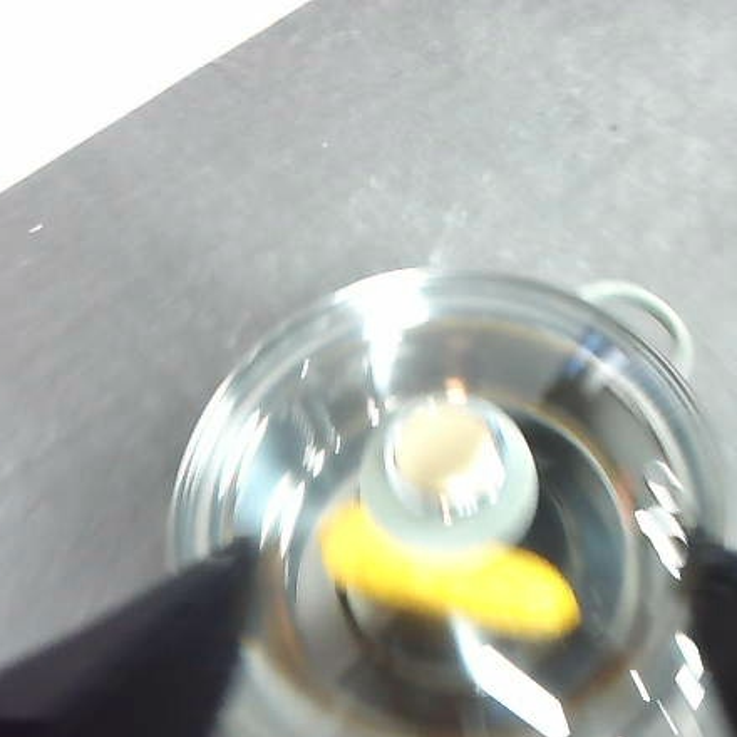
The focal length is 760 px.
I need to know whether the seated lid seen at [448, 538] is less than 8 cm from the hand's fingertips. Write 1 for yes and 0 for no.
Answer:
0
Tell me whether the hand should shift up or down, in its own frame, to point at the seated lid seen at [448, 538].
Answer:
down
